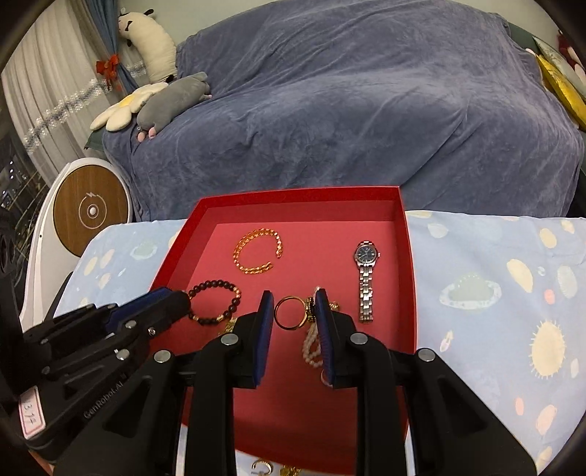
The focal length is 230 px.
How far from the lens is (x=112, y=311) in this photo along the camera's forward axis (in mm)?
108

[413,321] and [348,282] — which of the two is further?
[348,282]

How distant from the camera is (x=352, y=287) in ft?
0.658

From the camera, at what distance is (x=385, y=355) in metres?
0.066

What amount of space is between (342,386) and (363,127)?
2.100 ft

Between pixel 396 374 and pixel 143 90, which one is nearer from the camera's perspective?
pixel 396 374

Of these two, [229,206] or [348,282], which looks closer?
[348,282]

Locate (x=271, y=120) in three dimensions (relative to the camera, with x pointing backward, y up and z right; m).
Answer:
(-0.626, 0.361, -0.067)

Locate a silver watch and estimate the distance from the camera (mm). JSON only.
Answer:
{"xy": [365, 278], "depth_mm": 198}

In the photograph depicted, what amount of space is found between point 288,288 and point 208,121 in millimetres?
743

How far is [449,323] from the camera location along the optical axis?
147mm

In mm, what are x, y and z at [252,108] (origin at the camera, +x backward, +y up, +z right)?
(-675, 445, -139)

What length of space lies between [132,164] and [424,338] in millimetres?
1244

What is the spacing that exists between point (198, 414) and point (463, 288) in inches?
8.61

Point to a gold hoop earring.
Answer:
(262, 467)

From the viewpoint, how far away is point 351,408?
0.437 ft

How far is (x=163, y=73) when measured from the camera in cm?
107.4

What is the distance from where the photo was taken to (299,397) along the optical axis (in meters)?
0.148

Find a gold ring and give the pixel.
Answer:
(291, 313)

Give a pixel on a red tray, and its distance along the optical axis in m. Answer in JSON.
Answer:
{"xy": [300, 196], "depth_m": 0.239}

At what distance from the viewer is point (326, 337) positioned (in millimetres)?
82

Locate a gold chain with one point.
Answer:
(289, 471)
